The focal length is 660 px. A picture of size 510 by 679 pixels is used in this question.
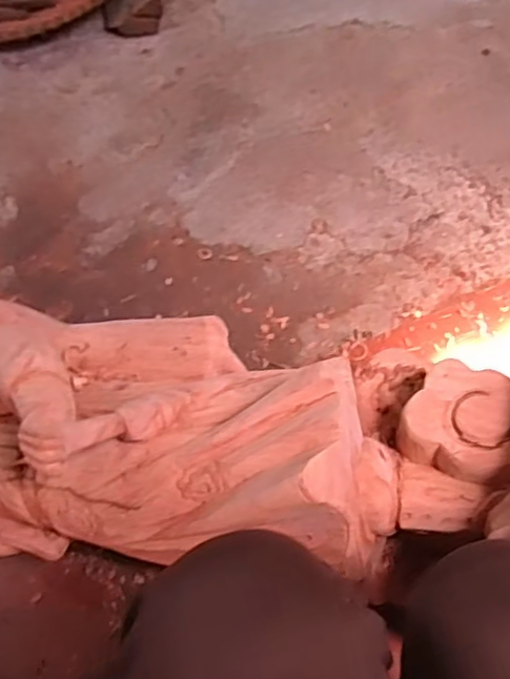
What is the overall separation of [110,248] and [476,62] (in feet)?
2.35

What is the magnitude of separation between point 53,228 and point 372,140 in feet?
1.74

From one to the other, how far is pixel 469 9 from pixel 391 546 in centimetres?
110.9

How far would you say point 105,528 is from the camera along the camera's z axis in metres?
0.58

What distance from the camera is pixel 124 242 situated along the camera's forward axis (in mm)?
1062

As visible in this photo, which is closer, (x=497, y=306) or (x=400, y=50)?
(x=497, y=306)

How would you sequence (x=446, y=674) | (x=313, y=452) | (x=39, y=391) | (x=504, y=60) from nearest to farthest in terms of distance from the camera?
(x=446, y=674) < (x=313, y=452) < (x=39, y=391) < (x=504, y=60)

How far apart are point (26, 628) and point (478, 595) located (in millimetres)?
601

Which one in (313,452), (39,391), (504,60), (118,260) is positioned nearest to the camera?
(313,452)

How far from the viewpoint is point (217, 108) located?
1230mm

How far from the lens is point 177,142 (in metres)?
1.19

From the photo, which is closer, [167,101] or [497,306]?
[497,306]

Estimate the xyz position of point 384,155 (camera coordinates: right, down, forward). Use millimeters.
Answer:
(210, -292, 1095)

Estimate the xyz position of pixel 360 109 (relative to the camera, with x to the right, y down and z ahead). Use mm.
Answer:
(182, -384, 1173)

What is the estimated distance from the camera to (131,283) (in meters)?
1.01

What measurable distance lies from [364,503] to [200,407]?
0.16m

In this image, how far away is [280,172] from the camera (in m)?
1.10

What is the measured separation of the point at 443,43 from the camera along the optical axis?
1.25m

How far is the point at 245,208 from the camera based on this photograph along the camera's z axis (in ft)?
3.49

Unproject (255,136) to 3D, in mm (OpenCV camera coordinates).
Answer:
(4, -335, 1173)

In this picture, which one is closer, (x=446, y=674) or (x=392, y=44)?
(x=446, y=674)

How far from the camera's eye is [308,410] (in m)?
0.51

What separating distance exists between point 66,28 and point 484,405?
48.64 inches
